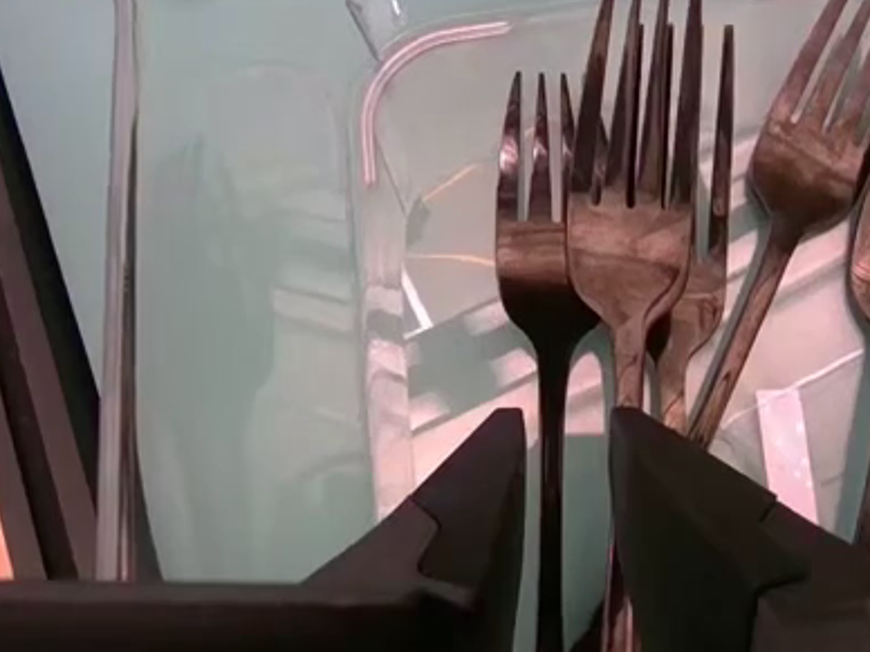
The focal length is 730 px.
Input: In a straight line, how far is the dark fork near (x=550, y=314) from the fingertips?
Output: About 4.4 cm.
